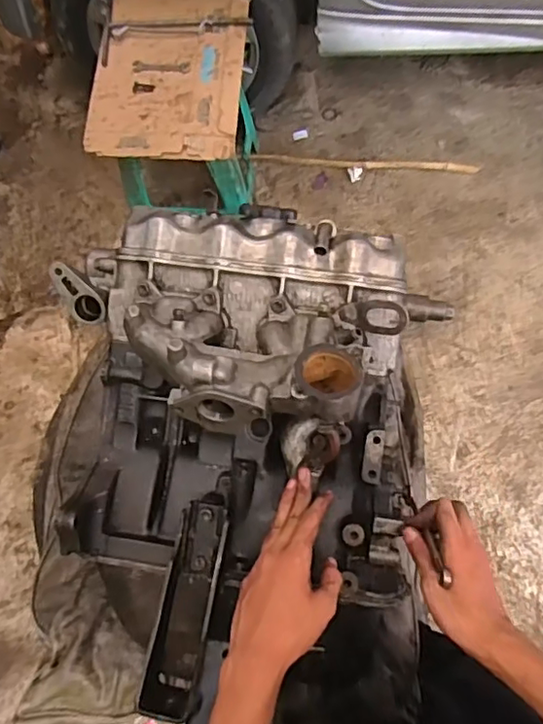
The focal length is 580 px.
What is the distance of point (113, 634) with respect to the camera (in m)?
0.709

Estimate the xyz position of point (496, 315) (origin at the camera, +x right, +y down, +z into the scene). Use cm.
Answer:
(55.4, -11.4, 142.9)

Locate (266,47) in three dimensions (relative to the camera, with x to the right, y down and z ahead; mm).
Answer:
(-12, -723, 1333)

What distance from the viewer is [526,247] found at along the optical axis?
1470 millimetres

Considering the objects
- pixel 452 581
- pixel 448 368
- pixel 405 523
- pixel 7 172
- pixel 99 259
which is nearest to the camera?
pixel 452 581

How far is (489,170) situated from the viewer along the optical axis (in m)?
1.530

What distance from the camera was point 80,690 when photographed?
68.8 cm

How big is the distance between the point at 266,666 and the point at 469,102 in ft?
5.247

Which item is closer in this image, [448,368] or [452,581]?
[452,581]

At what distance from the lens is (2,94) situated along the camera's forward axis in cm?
161.1

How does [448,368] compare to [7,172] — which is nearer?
[448,368]

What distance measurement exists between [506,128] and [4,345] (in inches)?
56.24

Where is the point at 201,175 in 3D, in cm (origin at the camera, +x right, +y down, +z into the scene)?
(-18.7, -50.1, 156.1)

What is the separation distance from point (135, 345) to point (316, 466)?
21.6cm

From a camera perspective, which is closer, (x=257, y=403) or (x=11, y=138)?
(x=257, y=403)

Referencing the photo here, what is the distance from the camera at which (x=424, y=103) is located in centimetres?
162.1

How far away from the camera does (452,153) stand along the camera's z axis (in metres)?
1.561

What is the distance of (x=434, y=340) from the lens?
4.648 feet

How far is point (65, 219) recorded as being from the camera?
1.547 metres

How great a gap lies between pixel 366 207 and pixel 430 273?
9.97 inches

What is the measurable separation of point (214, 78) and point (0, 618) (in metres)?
1.209

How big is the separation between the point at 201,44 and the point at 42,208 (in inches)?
25.77

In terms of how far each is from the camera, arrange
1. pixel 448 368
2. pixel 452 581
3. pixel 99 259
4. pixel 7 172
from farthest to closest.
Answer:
pixel 7 172, pixel 448 368, pixel 99 259, pixel 452 581
